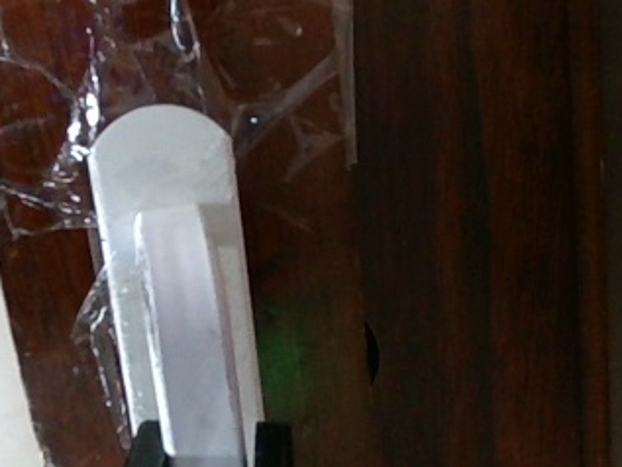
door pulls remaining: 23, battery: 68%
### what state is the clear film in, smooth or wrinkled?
Wrinkled and loose

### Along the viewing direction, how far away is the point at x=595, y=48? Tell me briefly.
From the viewpoint of this photo, the point at x=595, y=48 is 274 millimeters away.

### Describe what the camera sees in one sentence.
A close-up of a white handle with a rounded end on a dark reddish-brown wood-look surface, with crinkled clear plastic film around it and the dark tips of what is probably the gripper at the bottom edge.

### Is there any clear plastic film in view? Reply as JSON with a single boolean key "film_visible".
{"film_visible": true}

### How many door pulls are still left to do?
There are 23 door pulls remaining.

